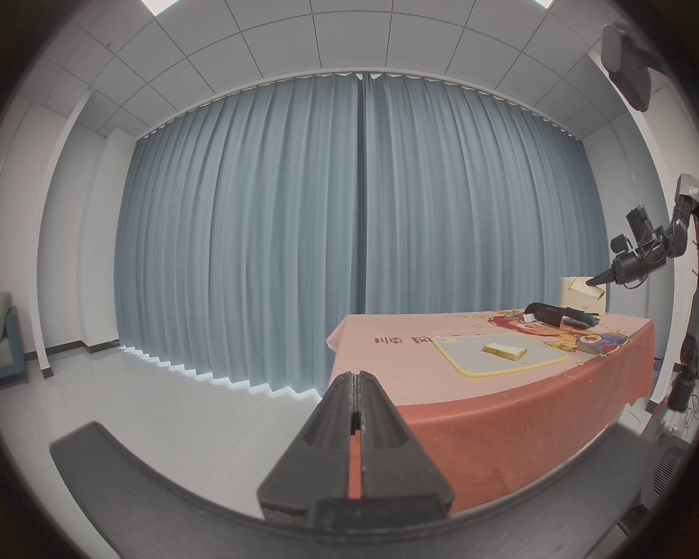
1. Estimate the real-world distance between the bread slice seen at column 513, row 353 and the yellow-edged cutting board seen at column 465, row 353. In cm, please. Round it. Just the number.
9
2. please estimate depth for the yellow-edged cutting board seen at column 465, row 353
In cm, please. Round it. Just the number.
33
